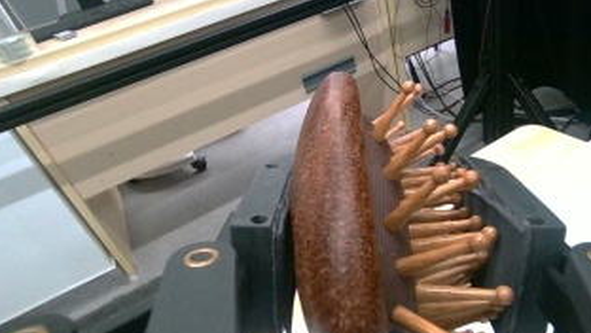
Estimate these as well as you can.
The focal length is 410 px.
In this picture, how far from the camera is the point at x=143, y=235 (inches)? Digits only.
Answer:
64.3
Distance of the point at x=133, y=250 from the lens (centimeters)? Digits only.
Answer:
156.7
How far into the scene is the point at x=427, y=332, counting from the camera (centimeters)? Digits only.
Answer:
7.2
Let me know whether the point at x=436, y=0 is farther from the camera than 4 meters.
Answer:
no
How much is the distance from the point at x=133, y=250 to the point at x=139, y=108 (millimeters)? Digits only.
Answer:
587
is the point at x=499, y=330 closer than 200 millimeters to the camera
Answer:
yes
